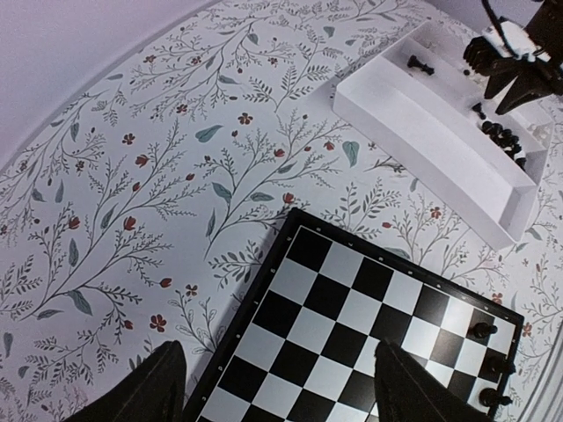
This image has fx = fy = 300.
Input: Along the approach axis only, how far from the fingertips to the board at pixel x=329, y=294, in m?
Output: approx. 0.128 meters
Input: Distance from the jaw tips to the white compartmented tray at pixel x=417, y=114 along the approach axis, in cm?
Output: approx. 29.6 centimeters
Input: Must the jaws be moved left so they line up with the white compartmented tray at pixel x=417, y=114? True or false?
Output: false
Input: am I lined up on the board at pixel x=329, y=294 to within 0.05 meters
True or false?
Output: false
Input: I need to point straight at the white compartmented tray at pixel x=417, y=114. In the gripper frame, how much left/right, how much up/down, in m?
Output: 0.174 meters right, 0.046 meters up
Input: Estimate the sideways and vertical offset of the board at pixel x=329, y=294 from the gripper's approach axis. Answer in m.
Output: 0.042 meters right, 0.085 meters down
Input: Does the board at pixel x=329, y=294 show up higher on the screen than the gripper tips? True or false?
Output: true
